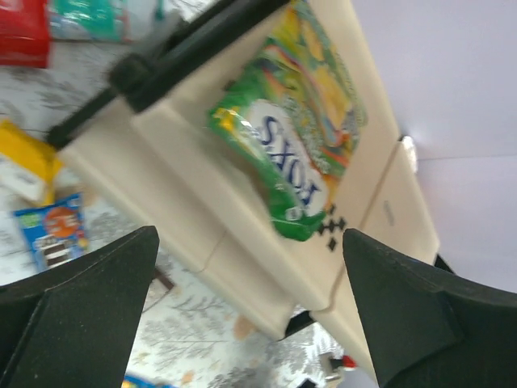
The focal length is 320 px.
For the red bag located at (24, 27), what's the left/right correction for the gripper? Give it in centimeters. left: 19.0 centimeters
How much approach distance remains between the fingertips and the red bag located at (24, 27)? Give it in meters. about 0.193 meters
